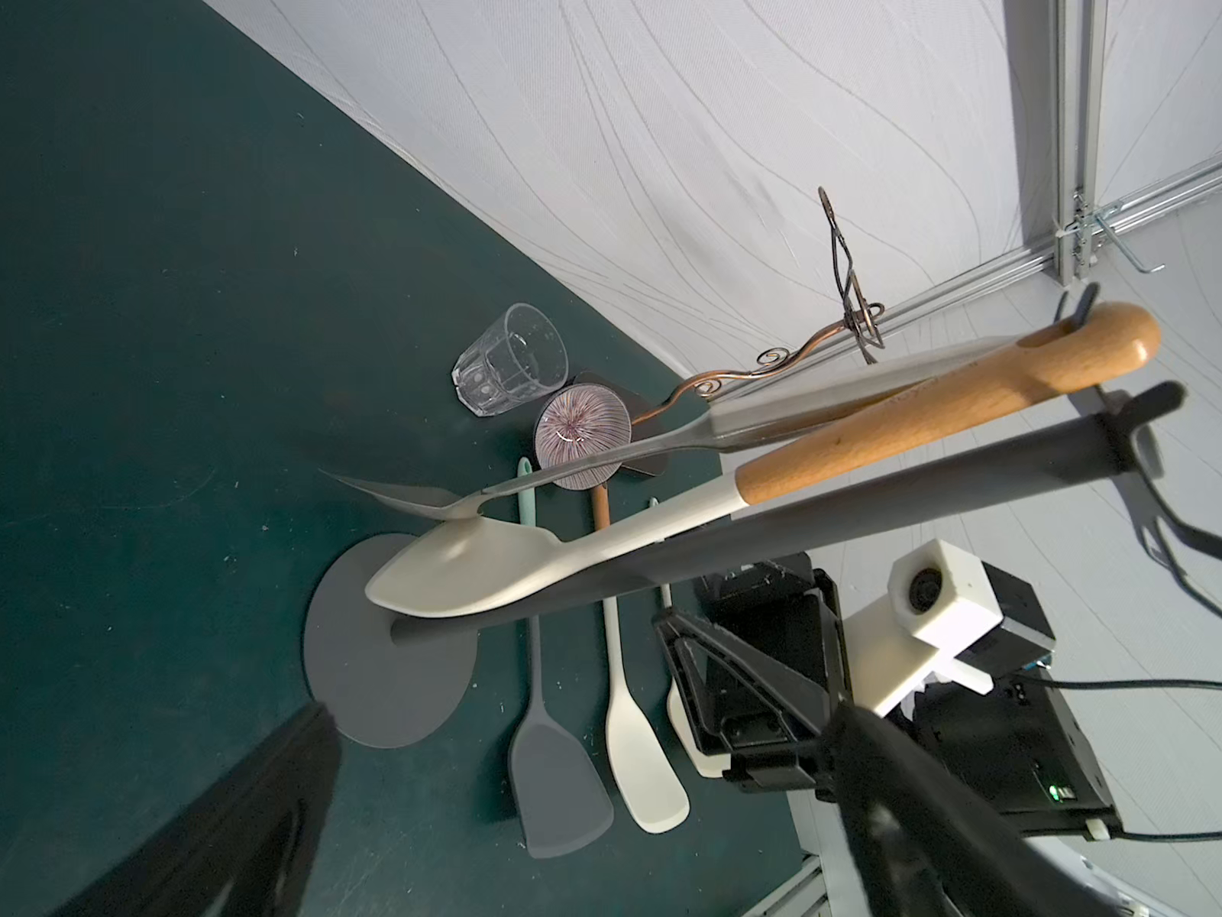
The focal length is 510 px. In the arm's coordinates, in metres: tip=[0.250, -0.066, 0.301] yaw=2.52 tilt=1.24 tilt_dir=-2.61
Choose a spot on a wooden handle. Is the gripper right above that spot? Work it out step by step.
Wooden handle: pixel (1063, 358)
Spot straight below the gripper: (145, 775)
Error right in the image: about 0.090 m
Error up in the image: about 0.087 m
Image right, in the arm's axes = (cos(yaw), sin(yaw)) = (cos(2.52), sin(2.52)) = (-0.813, 0.582)
Image up, in the arm's axes = (-sin(yaw), cos(yaw)) = (-0.582, -0.813)
Move = error right * image right + error up * image up = 0.090 * (-0.813, 0.582) + 0.087 * (-0.582, -0.813) = (-0.124, -0.018) m
Target = tip + move = (0.250, -0.066) + (-0.124, -0.018) = (0.126, -0.084) m
Distance to move = sqrt((-0.124)^2 + (-0.018)^2) = 0.125 m
Lined up (within 0.02 m)? 0.125 >= 0.02, so no
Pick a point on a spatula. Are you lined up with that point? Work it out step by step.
Spatula: pixel (564, 807)
Spot straight below the gripper: (145, 775)
Error right in the image: about 0.276 m
Error up in the image: about -0.015 m
Image right, in the arm's axes = (cos(yaw), sin(yaw)) = (cos(2.52), sin(2.52)) = (-0.813, 0.582)
Image up, in the arm's axes = (-sin(yaw), cos(yaw)) = (-0.582, -0.813)
Move = error right * image right + error up * image up = 0.276 * (-0.813, 0.582) + (-0.015) * (-0.582, -0.813) = (-0.216, 0.173) m
Target = tip + move = (0.250, -0.066) + (-0.216, 0.173) = (0.034, 0.107) m
Distance to move = sqrt((-0.216)^2 + 0.173^2) = 0.277 m
Lined up (within 0.02 m)? 0.277 >= 0.02, so no
